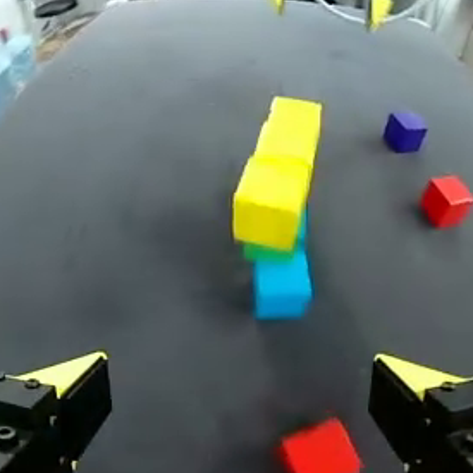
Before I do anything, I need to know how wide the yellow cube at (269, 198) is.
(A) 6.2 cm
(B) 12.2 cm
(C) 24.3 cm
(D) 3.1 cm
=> D
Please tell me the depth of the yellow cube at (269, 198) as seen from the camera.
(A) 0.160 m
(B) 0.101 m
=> A
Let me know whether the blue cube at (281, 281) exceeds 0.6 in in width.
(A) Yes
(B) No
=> A
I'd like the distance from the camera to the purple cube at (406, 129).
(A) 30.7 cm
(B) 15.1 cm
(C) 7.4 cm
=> A
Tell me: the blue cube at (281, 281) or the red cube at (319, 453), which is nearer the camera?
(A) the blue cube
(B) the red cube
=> B
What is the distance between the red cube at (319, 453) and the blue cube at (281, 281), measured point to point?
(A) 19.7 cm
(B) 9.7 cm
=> B
